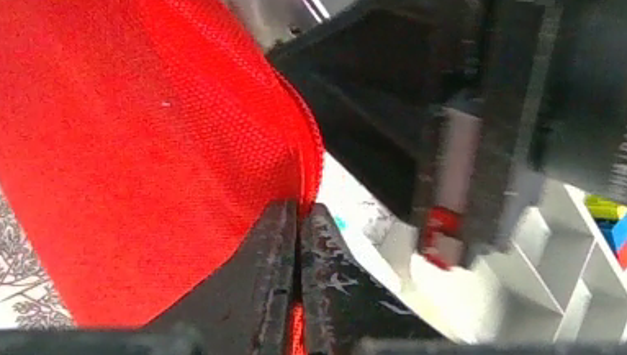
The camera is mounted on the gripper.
[request] How far away from the viewer does the point at (236, 151) sit?
A: 158.3 centimeters
B: 15.0 centimeters
C: 32.9 centimeters
D: 72.2 centimeters
[reply] B
[request] How far away from the viewer does the point at (426, 185) sit?
A: 16.7 centimeters
B: 25.9 centimeters
[reply] A
[request] How far away from the viewer does the point at (482, 113) sit?
A: 6.8 centimeters
B: 14.9 centimeters
[reply] B
[request] How far away from the viewer does the point at (436, 256) sit?
A: 3.0 centimeters
B: 17.7 centimeters
C: 5.4 centimeters
D: 9.8 centimeters
[reply] B
[request] How far away from the viewer does the point at (261, 43) sit?
A: 11.6 centimeters
B: 51.8 centimeters
C: 24.5 centimeters
[reply] C
